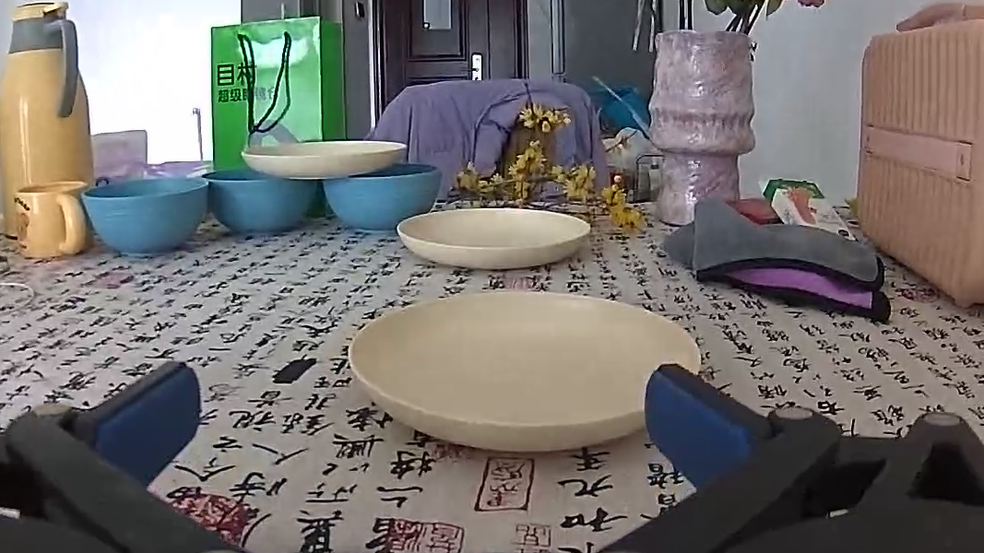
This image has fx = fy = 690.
Operator: I need the grey cloth located at (723, 242) at the green paper bag located at (277, 72). Do I move it left or right in the picture?
Robot: left
Operator: Direction check: does moving the blue bowl located at (374, 201) to the grey cloth located at (723, 242) mean going left or right in the image?
Robot: right
Operator: Moving the grey cloth located at (723, 242) so it sits at the green paper bag located at (277, 72): farther from the camera, or closer to the camera?
Robot: farther
Operator: vertically in the picture, does the green paper bag located at (277, 72) go down or up to reach the grey cloth located at (723, 242)?
Robot: down
Operator: Looking at the picture, is the blue bowl located at (374, 201) down or up from the green paper bag located at (277, 72)? Just say which.
Robot: down
